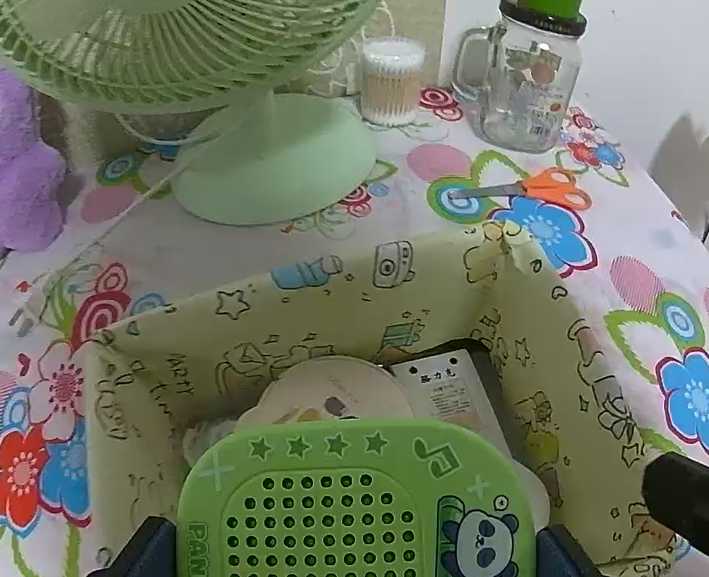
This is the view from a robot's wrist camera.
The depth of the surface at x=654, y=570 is 0.108 meters.
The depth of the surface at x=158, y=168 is 0.400 meters.
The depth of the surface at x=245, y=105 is 0.331 meters.
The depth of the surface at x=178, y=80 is 0.213 meters.
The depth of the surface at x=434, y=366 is 0.237 meters.
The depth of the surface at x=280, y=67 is 0.244 meters.
